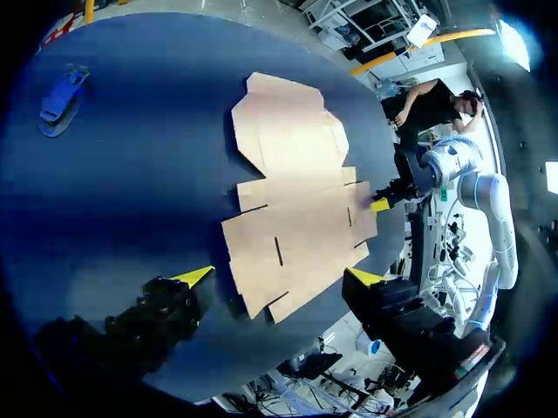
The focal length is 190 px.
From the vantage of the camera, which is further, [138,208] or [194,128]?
[194,128]

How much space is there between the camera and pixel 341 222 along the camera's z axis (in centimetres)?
35.4

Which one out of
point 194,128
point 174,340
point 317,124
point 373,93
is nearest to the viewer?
point 174,340

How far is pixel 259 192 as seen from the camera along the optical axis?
0.811 ft

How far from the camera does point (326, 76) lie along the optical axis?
0.387 meters

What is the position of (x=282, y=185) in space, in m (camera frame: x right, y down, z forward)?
(0.002, -0.029, 0.271)

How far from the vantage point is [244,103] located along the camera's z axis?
0.240 metres

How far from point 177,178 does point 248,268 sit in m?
0.143

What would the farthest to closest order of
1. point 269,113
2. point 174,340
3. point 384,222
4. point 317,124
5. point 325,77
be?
point 384,222 → point 325,77 → point 317,124 → point 269,113 → point 174,340

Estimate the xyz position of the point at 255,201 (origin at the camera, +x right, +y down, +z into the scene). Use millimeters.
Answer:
(-34, -4, 243)

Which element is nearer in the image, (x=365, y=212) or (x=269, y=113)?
(x=269, y=113)

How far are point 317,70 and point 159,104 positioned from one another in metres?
0.382

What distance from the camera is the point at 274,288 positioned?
250 mm

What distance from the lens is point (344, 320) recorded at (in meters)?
1.649

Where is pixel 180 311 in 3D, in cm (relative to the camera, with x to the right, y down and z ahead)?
(-4.3, 4.6, 6.1)

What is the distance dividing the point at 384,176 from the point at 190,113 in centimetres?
56.5

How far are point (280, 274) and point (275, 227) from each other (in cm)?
7.1

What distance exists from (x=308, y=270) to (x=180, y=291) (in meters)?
0.253

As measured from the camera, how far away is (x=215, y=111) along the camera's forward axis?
0.215m

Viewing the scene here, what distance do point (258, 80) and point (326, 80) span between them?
0.226 m

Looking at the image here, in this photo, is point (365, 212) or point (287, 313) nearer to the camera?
point (287, 313)

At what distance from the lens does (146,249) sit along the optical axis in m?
0.157

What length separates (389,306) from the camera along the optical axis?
0.203ft
